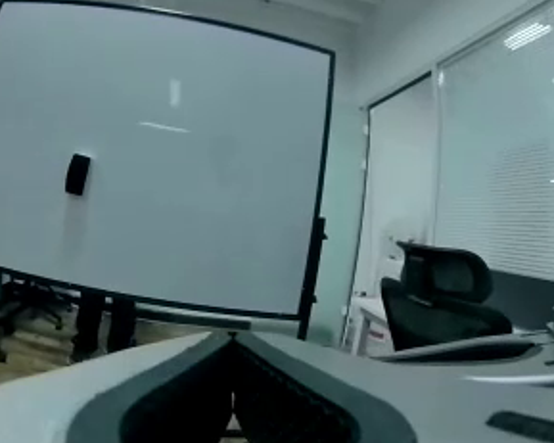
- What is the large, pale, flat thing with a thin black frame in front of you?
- A whiteboard
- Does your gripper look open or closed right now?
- My gripper looks closed, with its two fingers meeting at the tips.
- Find the distance between the spot at x=451, y=94 and the camera. Answer in m. Format: JSON
- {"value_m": 1.75}
- Can you tell me whether the spot at x=25, y=133 or the spot at x=485, y=116 is closer to the camera? Format: JSON
- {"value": "spot at x=25, y=133"}
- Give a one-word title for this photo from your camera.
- Office
- Looking at this photo, what's the depth of the spot at x=102, y=227? Answer in m. Format: JSON
- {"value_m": 0.70}
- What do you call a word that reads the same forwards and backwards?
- A palindrome
- Out of the spot at x=474, y=71 and the eraser @ x=77, y=173, which one is the farther away? Format: JSON
- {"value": "spot at x=474, y=71"}
